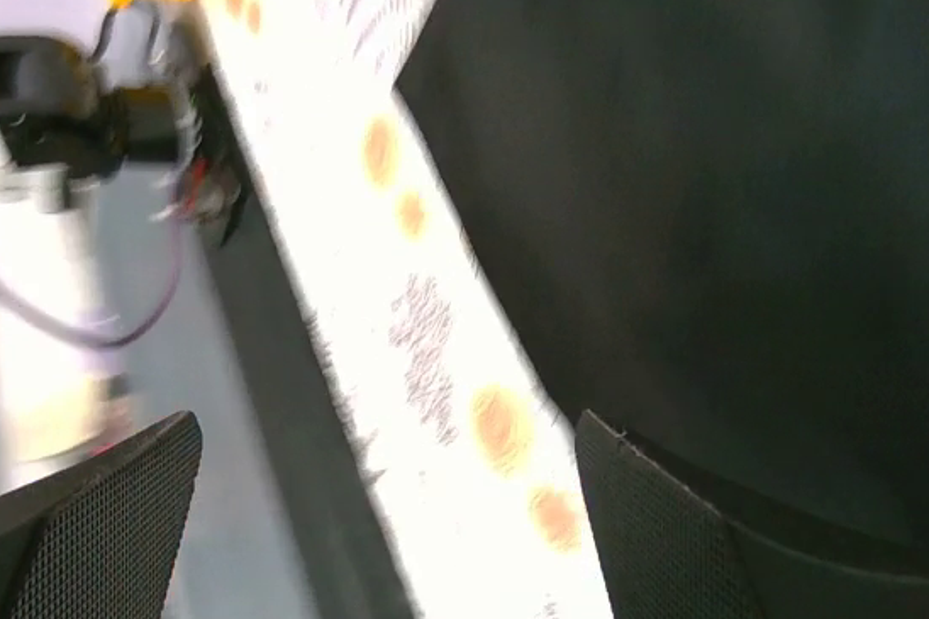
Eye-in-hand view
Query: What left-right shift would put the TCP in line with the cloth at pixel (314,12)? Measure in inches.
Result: Close to 1.7 inches to the left.
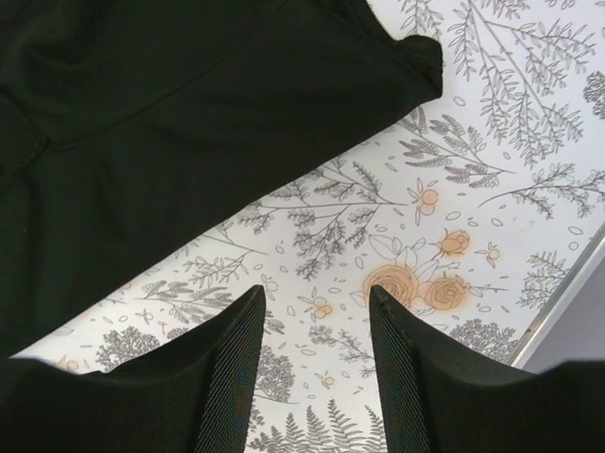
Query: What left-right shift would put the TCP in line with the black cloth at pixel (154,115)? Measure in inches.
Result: Close to 4.0 inches to the left.
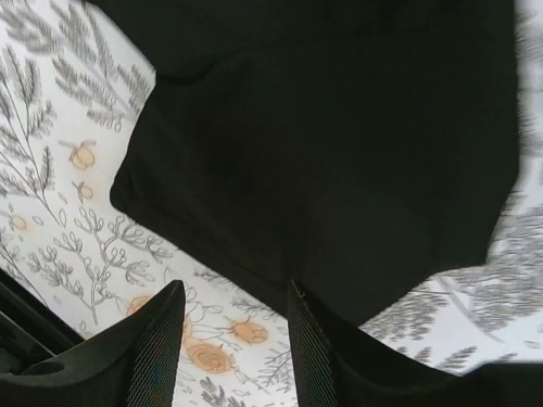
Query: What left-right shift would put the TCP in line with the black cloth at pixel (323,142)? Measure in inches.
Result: Close to 1.3 inches to the right.
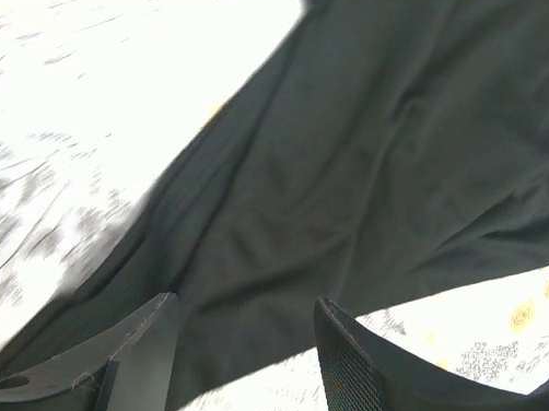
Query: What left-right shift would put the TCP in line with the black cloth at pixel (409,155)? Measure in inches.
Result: Close to 4.3 inches to the right.
